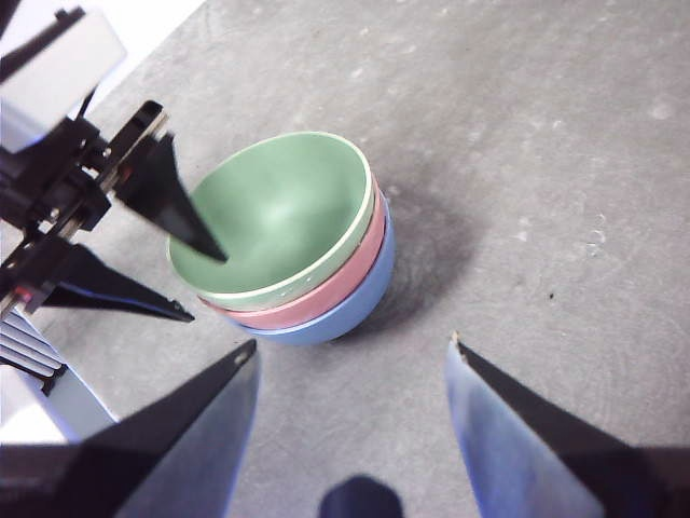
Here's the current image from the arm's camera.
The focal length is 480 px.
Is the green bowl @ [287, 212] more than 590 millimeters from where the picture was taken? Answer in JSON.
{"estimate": false}
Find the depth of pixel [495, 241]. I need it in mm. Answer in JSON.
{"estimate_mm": 375}
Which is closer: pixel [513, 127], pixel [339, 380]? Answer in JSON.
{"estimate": "pixel [339, 380]"}
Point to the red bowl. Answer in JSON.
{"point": [352, 269]}
